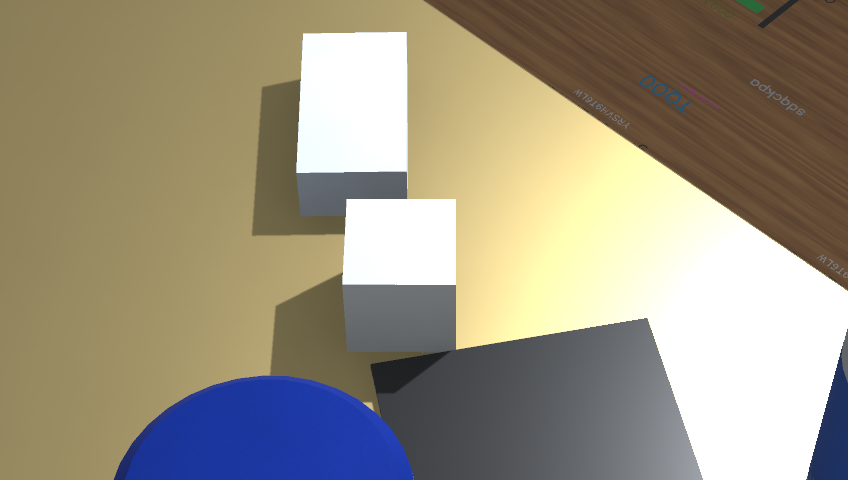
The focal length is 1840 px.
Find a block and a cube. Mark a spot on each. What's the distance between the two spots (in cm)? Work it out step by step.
Block: pixel (352, 120), depth ≈ 63.6 cm
Cube: pixel (400, 275), depth ≈ 57.6 cm
Gap across the image ≈ 5.5 cm
Depth gap = 63.6 − 57.6 = 6.0 cm
Distance = √(gap across the image² + depth gap²) = √(5.5² + 6.0²) = 8.1 cm
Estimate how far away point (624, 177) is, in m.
0.648
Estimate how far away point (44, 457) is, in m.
0.576
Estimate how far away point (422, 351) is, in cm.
60.0
